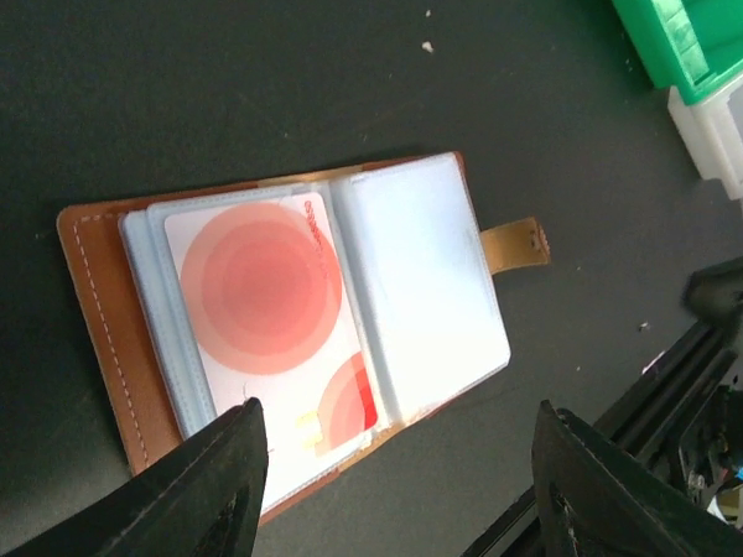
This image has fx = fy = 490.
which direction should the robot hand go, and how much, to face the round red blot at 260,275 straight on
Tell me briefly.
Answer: Just 1.7 inches to the left and 0.1 inches up.
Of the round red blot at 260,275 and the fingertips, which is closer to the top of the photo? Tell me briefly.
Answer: The round red blot at 260,275 is closer to the top edge than the fingertips.
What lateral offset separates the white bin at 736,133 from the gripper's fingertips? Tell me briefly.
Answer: It comes to 11.0 inches to the right.
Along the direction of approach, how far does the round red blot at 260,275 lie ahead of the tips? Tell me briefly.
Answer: 2.4 inches forward.
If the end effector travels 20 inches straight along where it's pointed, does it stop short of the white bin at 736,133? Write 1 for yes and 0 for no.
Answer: 0
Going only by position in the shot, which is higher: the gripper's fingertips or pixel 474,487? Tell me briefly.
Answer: The gripper's fingertips are higher in the shot.
